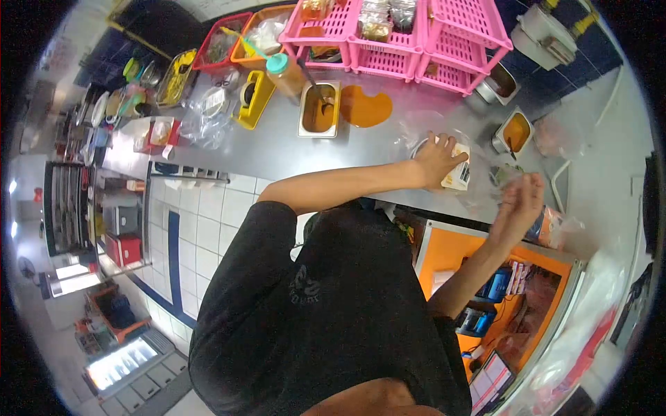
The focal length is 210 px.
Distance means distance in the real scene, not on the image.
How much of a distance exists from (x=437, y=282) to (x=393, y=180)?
42.8cm

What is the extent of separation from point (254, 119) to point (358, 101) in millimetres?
348

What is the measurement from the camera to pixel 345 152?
61.7 cm

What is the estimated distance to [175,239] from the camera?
1713mm

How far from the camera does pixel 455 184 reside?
41.3cm

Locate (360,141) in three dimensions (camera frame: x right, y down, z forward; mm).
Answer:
(80, -194, 614)

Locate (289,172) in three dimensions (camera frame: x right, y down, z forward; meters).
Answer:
(-0.139, -0.107, 0.644)

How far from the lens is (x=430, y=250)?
0.610 meters

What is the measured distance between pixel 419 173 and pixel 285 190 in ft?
0.736

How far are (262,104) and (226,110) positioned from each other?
166 millimetres

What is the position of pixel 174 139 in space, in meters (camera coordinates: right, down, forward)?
(-0.703, -0.298, 0.711)

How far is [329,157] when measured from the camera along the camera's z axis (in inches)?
24.54

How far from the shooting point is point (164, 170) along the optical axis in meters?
1.076

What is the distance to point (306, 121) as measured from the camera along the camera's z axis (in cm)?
61.3

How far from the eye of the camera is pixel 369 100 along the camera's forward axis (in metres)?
0.617

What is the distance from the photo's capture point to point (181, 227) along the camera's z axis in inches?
66.61

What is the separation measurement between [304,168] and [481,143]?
24.20 inches
